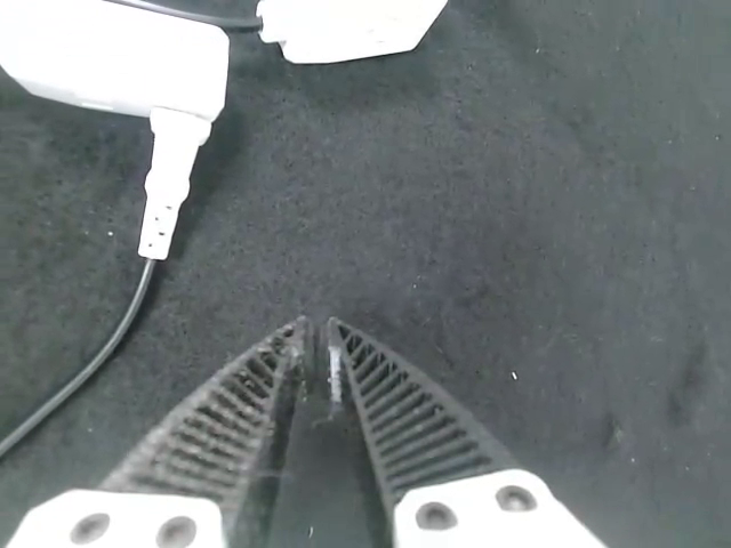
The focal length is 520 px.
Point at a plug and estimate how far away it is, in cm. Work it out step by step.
Pixel: (169, 194)
Edges: (153, 258), (182, 114)
Size in pixels = √((182 - 153)² + (258 - 114)²) = 147 px
Physical size ≈ 3.8 cm
Distance = focal length · physical size / size in pixels = 520 · 3.8 / 147 = 13.4 cm
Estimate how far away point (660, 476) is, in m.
0.202
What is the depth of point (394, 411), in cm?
10.0
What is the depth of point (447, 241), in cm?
17.7
